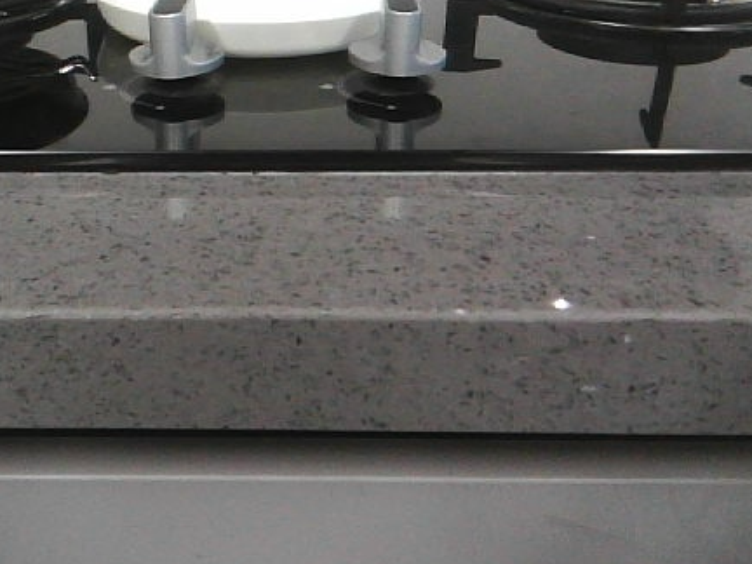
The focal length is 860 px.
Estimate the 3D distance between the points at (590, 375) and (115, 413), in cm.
13.4
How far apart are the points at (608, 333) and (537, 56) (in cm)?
63.2
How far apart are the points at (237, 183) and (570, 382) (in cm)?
13.0
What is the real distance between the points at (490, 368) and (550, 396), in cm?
2.0
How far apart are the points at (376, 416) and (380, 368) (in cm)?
1.7
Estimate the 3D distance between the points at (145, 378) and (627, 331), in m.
0.132
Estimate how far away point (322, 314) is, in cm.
23.3
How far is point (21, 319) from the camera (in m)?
0.232
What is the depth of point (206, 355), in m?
0.238
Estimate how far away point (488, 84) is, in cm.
83.1
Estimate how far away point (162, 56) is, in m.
0.349
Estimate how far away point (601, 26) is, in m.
0.453
